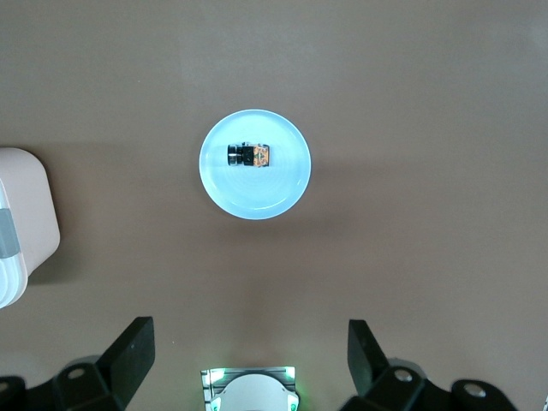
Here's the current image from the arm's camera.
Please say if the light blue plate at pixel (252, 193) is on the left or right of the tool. left
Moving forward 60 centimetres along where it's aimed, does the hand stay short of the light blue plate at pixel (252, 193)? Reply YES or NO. NO.
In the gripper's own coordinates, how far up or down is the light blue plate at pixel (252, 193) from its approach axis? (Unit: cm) up 3.5
